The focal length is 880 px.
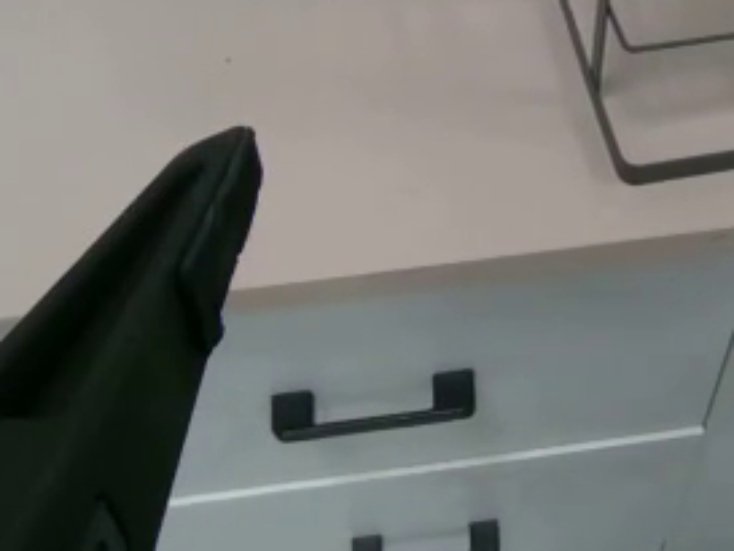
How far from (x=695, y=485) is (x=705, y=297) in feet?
0.86

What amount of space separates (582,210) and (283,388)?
0.19 meters

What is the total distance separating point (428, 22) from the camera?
427 mm

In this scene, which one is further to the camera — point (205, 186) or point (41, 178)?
point (41, 178)

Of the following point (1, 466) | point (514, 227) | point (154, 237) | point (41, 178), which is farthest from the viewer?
point (41, 178)

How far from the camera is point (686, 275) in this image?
0.38 meters

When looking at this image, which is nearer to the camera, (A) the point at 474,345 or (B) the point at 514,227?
(B) the point at 514,227

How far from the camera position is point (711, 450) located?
1.819ft

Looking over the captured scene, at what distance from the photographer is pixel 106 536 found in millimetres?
89

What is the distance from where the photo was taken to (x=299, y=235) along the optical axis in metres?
0.36

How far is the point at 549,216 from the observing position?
0.35 metres

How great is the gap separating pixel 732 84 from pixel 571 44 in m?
0.08

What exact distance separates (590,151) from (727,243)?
0.07 meters

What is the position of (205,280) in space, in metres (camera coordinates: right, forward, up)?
(-0.018, 0.110, -0.001)

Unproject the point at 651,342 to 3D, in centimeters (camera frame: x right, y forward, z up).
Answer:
(14.3, 43.1, -3.5)

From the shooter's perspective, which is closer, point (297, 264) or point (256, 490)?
point (297, 264)

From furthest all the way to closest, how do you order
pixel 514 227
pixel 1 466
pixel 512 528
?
pixel 512 528
pixel 514 227
pixel 1 466

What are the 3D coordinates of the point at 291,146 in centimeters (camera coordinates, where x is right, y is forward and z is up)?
(-3.1, 39.4, 5.6)

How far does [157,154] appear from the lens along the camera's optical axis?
405 mm

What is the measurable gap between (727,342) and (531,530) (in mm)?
278

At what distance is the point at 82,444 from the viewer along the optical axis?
0.08 m

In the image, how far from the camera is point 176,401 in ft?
0.35
